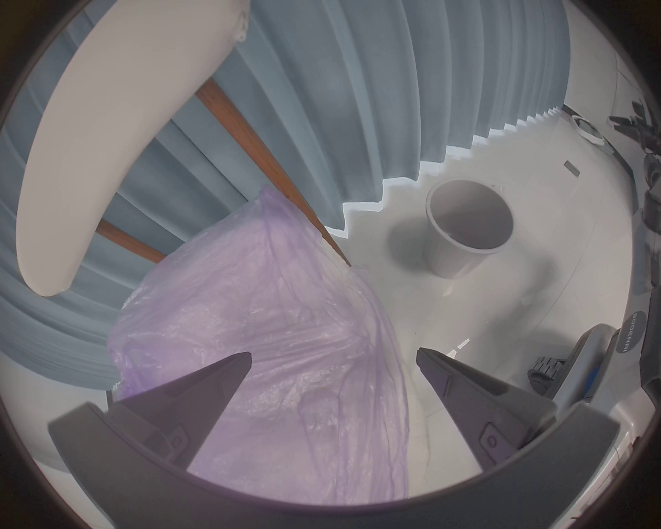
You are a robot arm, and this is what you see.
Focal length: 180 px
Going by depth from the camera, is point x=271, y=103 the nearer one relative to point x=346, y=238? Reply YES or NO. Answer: YES
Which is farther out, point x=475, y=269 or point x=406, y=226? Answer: point x=406, y=226
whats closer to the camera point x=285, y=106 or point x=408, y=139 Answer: point x=285, y=106
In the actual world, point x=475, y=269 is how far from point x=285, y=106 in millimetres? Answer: ~707 mm
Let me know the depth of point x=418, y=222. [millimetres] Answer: ~624 mm
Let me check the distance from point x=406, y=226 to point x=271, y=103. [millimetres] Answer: ~575 mm
